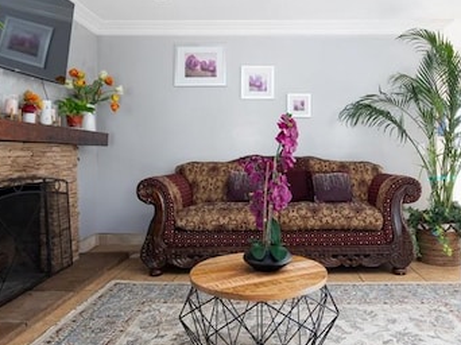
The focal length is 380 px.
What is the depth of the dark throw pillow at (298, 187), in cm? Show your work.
Opposite edges: (296, 168), (296, 202)
Real span ≈ 32.9 cm
Apparent span = 202 - 168 = 34 px
Distance = focal length * real span / apparent span = 380 * 32.9 / 34 = 367.7 cm
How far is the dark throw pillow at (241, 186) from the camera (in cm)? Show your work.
Opposite edges: (240, 170), (240, 202)
Real span ≈ 29.5 cm
Apparent span = 202 - 170 = 32 px
Distance = focal length * real span / apparent span = 380 * 29.5 / 32 = 350.3 cm
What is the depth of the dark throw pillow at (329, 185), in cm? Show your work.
Opposite edges: (312, 186), (352, 186)
Real span ≈ 36.7 cm
Apparent span = 352 - 312 = 40 px
Distance = focal length * real span / apparent span = 380 * 36.7 / 40 = 348.7 cm
